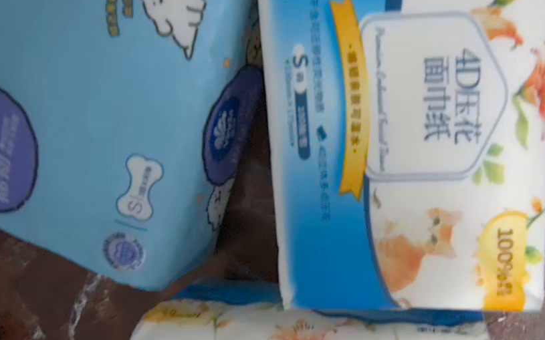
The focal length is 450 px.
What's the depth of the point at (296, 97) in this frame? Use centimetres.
roughly 14.4 cm
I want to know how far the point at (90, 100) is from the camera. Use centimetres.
roughly 18.2 cm
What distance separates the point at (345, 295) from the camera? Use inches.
roughly 5.8 in
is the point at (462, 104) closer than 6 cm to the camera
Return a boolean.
false
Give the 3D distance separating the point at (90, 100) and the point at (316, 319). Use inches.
roughly 4.2 in
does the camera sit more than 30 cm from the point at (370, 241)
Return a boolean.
false
